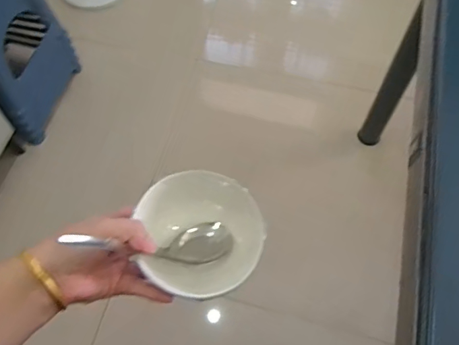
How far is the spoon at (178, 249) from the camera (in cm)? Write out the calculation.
Edge pixels: (58, 243), (228, 229)
Physical span across the view ≈ 14.4 cm
Span in the image = √((228 − 58)² + (243 − 229)²) = 171 px
Focal length ≈ 470 px
Depth = focal length × physical span / span in the image = 470 × 14.4 / 171 = 39.6 cm
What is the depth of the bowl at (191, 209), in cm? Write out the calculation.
Edge pixels: (133, 217), (263, 217)
Physical span across the view ≈ 11.5 cm
Span in the image = 263 − 133 = 130 px
Depth = focal length × physical span / span in the image = 470 × 11.5 / 130 = 41.6 cm
